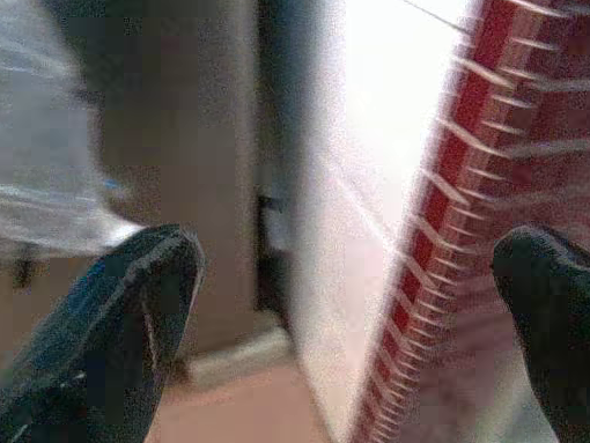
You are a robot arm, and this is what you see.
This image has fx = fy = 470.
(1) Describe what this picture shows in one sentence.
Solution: A blurry close view shows two dark gripper fingers in front of a red fabric with pale stripes, a bright white surface, a grey-brown panel and some whitish, plastic-like material at the left.
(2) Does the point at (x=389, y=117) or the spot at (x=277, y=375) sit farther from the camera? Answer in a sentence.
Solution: The spot at (x=277, y=375) is more distant.
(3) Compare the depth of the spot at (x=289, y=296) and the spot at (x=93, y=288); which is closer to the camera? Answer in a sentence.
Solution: Pretty sure it's the spot at (x=93, y=288).
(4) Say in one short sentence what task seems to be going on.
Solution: The gripper seems to be moving near a red striped fabric, but the exact task isn't clear.
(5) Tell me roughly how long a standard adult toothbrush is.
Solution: About 19 centimetres
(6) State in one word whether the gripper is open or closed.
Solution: Open
